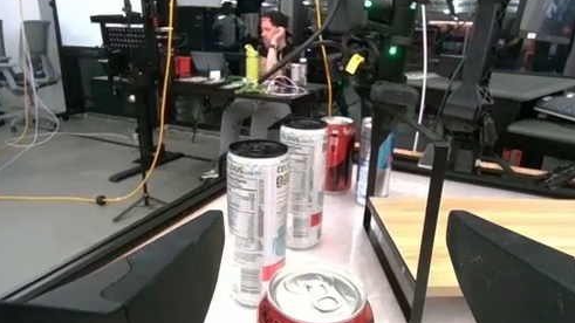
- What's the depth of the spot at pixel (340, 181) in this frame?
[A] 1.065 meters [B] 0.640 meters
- B
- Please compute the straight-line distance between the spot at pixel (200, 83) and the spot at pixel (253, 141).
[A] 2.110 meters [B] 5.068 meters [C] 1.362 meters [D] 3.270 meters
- A
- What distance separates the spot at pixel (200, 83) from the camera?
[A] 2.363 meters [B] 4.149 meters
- A
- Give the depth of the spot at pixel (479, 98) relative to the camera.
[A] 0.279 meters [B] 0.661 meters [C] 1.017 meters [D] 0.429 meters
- B
